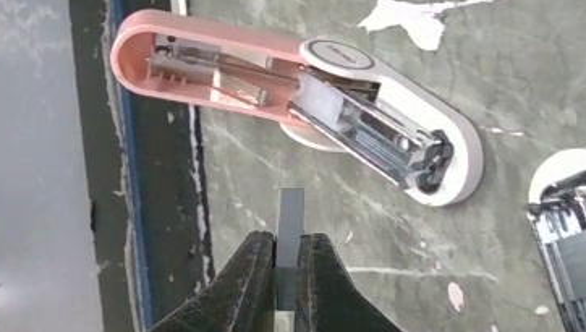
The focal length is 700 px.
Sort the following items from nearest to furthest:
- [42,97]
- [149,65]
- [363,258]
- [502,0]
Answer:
1. [502,0]
2. [149,65]
3. [363,258]
4. [42,97]

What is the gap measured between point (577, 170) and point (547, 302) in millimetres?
40

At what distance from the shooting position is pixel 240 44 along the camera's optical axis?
0.208 m

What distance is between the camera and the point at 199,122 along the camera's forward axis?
0.310m

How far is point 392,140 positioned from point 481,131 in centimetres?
2.5

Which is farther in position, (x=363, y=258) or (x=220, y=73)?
(x=363, y=258)

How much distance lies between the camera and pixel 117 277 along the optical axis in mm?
384

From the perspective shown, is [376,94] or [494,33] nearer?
[494,33]

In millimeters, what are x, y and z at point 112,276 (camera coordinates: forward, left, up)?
(389, 99, -60)

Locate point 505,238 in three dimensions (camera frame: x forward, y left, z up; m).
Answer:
(0.191, -0.058, -0.020)

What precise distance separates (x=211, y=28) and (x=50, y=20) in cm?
24.3

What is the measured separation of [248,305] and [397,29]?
0.133 metres

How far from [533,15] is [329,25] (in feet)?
0.257

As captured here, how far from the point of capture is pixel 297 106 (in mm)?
218

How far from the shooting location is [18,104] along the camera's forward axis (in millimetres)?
483

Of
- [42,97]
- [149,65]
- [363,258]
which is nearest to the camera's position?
[149,65]

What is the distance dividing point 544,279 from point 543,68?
0.055m

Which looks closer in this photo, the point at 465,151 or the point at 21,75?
the point at 465,151

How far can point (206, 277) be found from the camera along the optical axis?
1.039ft

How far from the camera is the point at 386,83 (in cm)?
20.7

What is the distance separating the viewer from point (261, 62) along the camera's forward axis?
21.3 cm

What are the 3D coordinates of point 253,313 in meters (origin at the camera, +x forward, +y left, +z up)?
(0.098, 0.005, -0.021)

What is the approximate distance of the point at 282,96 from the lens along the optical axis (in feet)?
0.715
